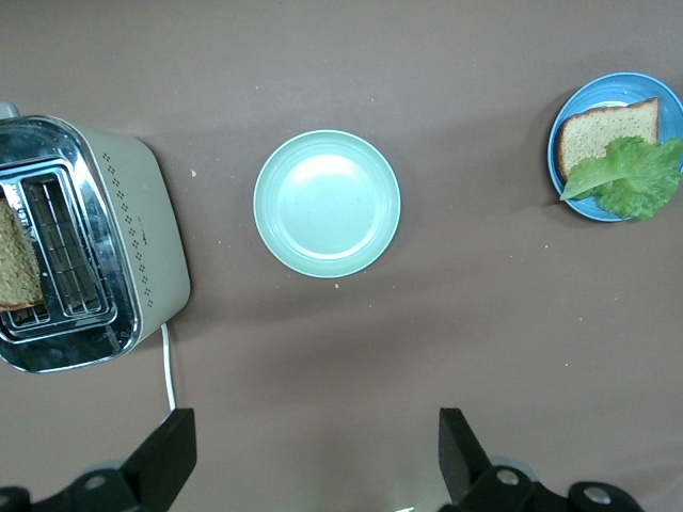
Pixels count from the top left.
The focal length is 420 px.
Question: Hooking the toaster and towing it leftward across the picture would take it which way, toward the centre or away from the centre?
Answer: Away from the centre.

Question: After a pan to centre the toaster that stops halfway, on which side of centre does the toaster remain, right or left?
Answer: Left.

